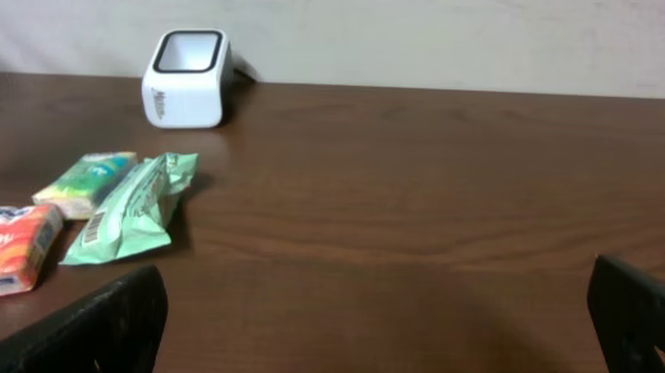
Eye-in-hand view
Approaching the orange tissue pack to sweep it over to the green packet near column 124, row 229: come at it from the left or right, in camera terms?

Left.

A point further along the ray from the green packet near column 124, row 229 past the orange tissue pack lies on which side of the orange tissue pack, left or right?

Left.

